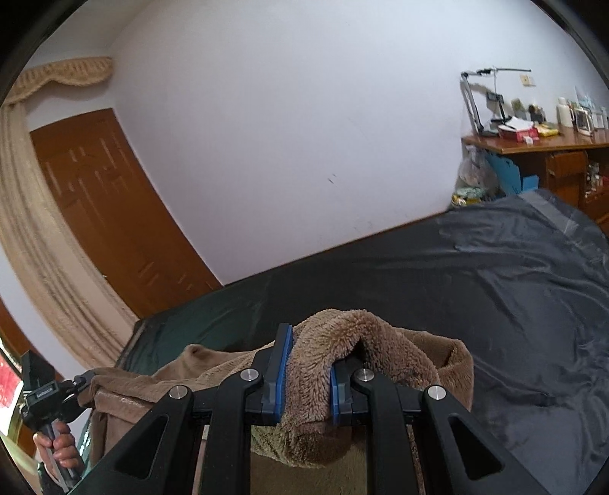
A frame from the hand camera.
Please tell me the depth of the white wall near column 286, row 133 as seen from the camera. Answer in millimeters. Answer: 1184 millimeters
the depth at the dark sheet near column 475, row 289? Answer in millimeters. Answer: 233 millimeters
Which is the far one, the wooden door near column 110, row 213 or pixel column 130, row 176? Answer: pixel column 130, row 176
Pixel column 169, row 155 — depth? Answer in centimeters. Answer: 122.9 centimeters
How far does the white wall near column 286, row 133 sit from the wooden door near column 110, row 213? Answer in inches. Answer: 44.7 inches
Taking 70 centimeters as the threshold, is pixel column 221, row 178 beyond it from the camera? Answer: yes
